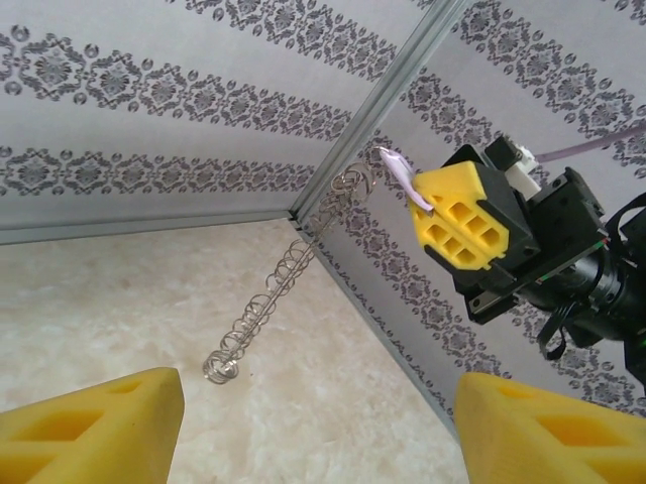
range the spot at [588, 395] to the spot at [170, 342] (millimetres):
610
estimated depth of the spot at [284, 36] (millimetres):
525
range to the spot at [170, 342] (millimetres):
484
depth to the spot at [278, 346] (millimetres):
573
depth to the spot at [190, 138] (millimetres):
562
